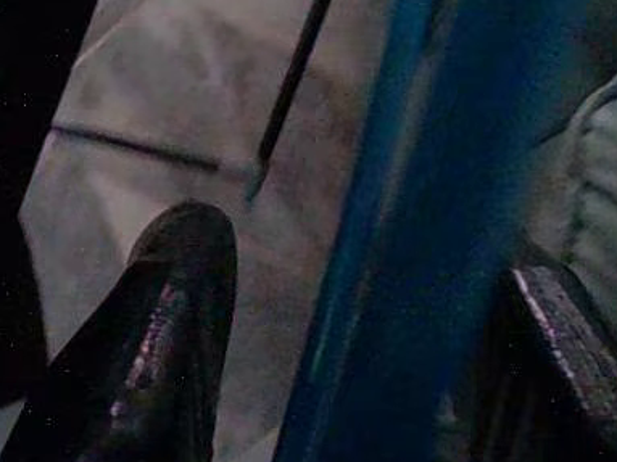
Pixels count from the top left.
Can you tell how far point <237, 406> is from the camera? No need to be exact. Don't use digits. seventy-one centimetres
quick q: point <563, 369> under 3 centimetres from the cam? Write 1 for yes and 0 for no. 0
Does point <242, 7> or point <226, 237> sit farther from the camera? point <242, 7>
Depth ordering question: point <194, 210> in front of point <606, 253> relative to the camera? Write 1 for yes and 0 for no. 1
How far from the camera would you say point <614, 292> is? No need to be exact. Don't use digits. twenty-seven centimetres
